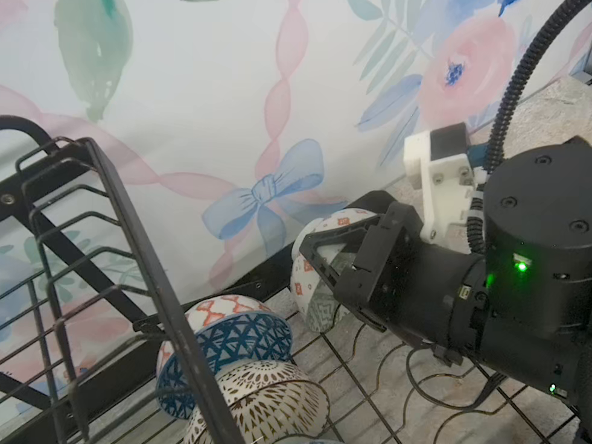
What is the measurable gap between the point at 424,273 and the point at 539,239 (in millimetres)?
102

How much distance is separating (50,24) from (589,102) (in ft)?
1.904

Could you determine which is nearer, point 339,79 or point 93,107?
point 93,107

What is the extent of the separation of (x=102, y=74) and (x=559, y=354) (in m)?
0.337

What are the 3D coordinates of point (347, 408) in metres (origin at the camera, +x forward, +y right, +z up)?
(0.333, 0.045, -0.150)

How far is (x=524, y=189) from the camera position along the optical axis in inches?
6.15

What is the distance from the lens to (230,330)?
30.5 centimetres

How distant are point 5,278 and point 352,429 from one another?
0.319 m

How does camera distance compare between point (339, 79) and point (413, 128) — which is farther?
point (413, 128)

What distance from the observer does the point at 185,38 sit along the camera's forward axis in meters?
0.328

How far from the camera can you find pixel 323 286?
32.2 centimetres

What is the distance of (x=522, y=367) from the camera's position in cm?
19.0

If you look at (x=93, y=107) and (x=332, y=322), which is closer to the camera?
(x=93, y=107)

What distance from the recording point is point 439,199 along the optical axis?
279 mm

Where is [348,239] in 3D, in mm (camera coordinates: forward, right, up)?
(299, 40, -13)

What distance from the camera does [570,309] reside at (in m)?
0.148

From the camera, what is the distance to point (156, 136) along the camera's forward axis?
361 mm

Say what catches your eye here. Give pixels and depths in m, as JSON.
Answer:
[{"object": "dark-blue geometric bowl", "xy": [229, 341], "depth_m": 0.303}, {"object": "white bowl", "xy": [310, 275], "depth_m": 0.320}, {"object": "brown-patterned bowl", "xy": [270, 408], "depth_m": 0.270}]
